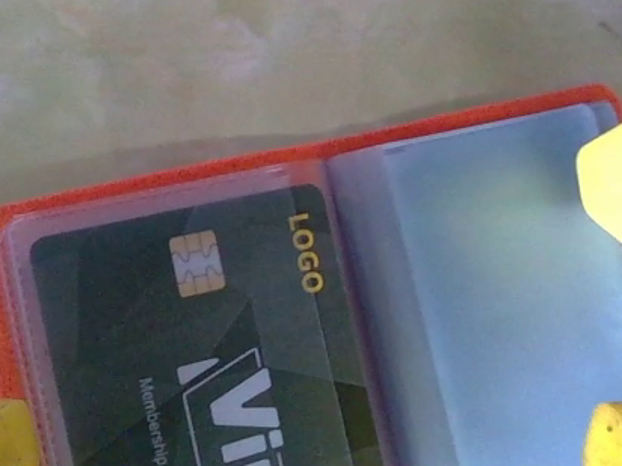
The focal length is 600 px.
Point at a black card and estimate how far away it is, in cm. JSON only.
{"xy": [222, 444], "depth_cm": 10.7}
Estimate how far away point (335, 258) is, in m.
0.116
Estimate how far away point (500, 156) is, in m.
0.126
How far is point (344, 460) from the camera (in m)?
0.112
